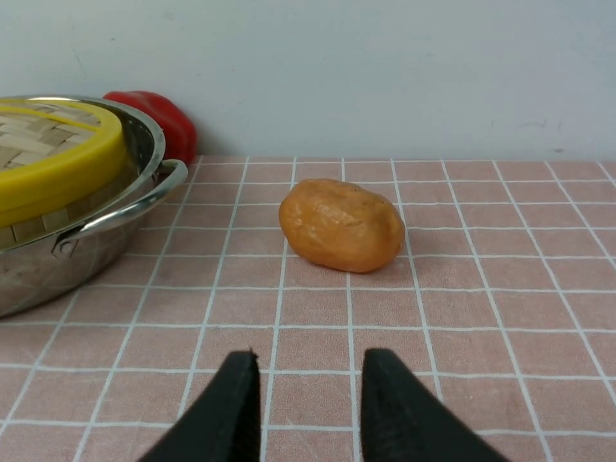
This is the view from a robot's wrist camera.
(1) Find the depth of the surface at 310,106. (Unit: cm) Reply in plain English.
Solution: The surface at 310,106 sits 58.7 cm from the camera.
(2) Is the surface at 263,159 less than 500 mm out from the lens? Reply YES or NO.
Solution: NO
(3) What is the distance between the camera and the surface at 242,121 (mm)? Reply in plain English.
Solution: The surface at 242,121 has a depth from the camera of 602 mm.
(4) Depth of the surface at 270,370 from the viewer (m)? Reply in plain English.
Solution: The z-distance from the camera to the surface at 270,370 is 0.347 m.
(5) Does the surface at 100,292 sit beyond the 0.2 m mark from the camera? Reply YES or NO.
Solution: YES
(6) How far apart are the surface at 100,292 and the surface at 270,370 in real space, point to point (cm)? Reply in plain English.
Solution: The surface at 100,292 and the surface at 270,370 are 14.5 cm apart.
